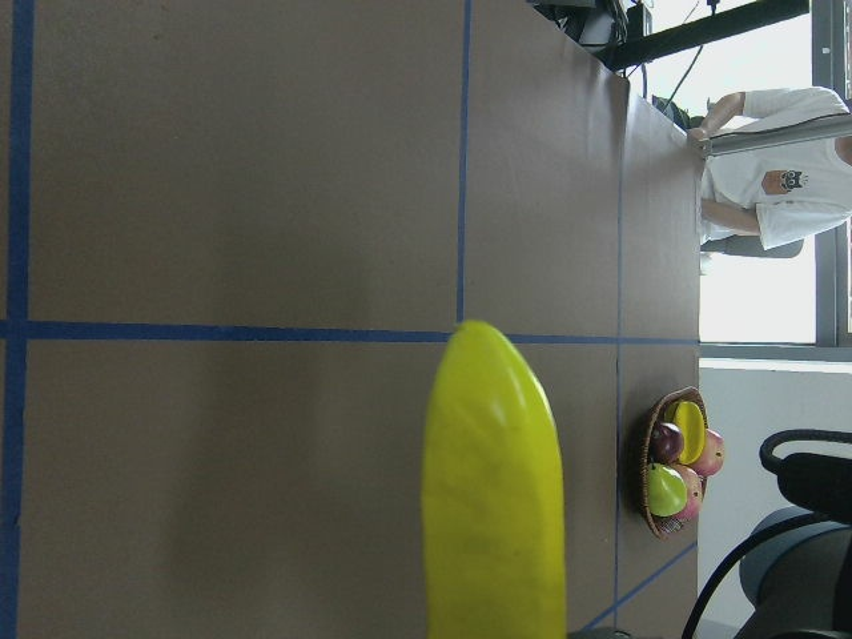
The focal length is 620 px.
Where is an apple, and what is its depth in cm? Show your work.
Position in the image: (667, 438)
Endpoints: (666, 422), (666, 462)
Size in pixels = 462 - 422 = 40 px
True size ≈ 6.0 cm
Depth = focal length · true size / size in pixels = 620 · 6.0 / 40 = 93.0 cm
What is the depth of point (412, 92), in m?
0.573
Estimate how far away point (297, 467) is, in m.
0.475
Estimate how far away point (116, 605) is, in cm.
37.1
